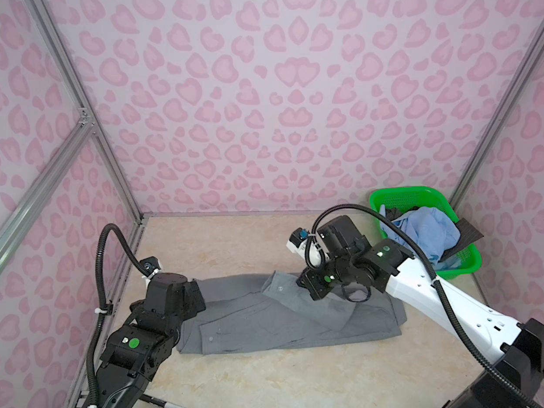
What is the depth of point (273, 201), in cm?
122.7
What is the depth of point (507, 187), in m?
0.975
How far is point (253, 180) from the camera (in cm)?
115.2
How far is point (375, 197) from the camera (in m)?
1.167
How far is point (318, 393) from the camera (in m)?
0.830
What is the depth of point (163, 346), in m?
0.508
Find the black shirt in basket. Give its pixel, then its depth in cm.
(468, 235), 100.9 cm
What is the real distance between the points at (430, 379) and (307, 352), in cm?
32.4
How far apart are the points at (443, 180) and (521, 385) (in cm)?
89.0
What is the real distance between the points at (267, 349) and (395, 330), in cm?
35.7
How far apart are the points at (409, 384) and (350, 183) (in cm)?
66.6
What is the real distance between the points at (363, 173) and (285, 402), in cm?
76.6
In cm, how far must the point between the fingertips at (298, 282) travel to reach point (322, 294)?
10.9
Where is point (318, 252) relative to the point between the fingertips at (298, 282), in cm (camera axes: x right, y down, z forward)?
3.6, -7.5, -9.6
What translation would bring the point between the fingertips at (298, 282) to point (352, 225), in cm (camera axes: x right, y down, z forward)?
8.9, -12.8, -17.4
